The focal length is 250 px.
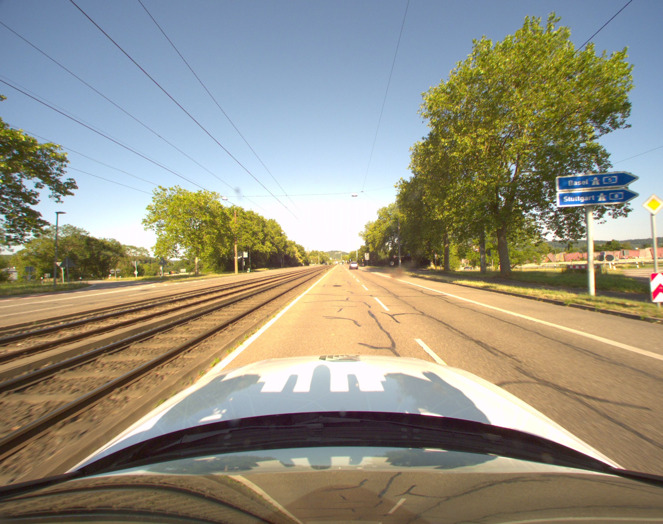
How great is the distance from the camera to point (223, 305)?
31.3ft

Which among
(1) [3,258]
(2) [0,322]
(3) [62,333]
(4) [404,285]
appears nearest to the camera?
(3) [62,333]

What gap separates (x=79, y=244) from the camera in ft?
241

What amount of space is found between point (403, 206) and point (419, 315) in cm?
2400

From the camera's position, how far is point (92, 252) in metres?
77.0

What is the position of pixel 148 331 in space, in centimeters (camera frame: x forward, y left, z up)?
(580, 440, -164)

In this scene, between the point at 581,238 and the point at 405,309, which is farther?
the point at 581,238

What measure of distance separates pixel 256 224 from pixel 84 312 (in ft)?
199

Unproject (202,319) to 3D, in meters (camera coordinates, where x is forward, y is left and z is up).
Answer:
(7.78, 4.18, -1.81)

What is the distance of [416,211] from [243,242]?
44.3 meters

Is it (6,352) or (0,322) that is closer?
(6,352)

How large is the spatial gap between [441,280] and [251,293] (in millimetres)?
13669

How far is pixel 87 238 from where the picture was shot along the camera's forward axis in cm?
7951

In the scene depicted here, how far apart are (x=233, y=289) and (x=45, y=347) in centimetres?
1205

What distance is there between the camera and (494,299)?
9.71 metres

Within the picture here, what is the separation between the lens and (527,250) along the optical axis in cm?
7460

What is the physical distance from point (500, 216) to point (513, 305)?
11643 mm

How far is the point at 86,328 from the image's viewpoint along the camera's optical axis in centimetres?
698

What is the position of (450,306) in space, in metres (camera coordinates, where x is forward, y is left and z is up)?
(8.31, -3.84, -1.53)

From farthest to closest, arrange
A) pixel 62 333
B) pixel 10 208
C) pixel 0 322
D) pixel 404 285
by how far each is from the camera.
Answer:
1. pixel 10 208
2. pixel 404 285
3. pixel 0 322
4. pixel 62 333

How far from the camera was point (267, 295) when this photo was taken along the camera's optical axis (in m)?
12.8

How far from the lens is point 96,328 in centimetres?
619

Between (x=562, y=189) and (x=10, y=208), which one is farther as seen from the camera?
(x=10, y=208)
